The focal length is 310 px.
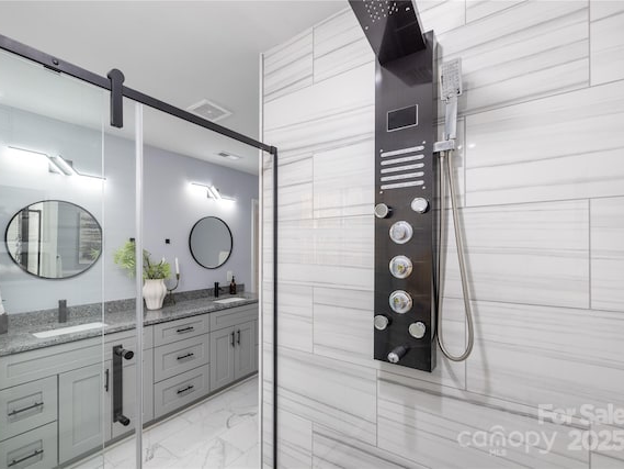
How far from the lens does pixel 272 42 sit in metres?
1.59

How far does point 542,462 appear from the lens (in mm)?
965

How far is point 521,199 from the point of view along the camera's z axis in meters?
1.00

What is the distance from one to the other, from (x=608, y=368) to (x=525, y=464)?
1.26ft

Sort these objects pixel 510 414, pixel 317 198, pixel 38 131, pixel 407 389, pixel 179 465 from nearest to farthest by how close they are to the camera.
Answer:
pixel 38 131, pixel 510 414, pixel 407 389, pixel 317 198, pixel 179 465

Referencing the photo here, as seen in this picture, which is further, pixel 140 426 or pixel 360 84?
pixel 360 84

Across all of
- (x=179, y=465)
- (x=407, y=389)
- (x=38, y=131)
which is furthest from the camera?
(x=179, y=465)

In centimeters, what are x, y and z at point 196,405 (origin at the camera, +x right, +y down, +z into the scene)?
(-85, 125, 226)

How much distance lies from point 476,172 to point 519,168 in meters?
0.12

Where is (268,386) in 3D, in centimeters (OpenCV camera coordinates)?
(-23, 78, 160)

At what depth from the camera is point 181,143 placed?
1716 millimetres

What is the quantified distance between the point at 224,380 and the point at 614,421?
2.11m

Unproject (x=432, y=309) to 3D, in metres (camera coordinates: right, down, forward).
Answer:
(0.41, 0.26, 1.09)

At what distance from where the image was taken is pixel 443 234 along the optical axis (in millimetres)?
1120

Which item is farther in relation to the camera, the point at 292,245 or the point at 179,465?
the point at 179,465

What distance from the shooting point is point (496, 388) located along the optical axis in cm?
103

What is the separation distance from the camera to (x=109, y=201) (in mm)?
1020

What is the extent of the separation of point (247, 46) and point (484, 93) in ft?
3.84

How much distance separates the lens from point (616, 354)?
879 millimetres

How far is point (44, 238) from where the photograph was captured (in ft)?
2.89

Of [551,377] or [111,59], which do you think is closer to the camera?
[551,377]

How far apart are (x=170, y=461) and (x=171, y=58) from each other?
8.07ft

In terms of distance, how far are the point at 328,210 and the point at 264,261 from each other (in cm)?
47
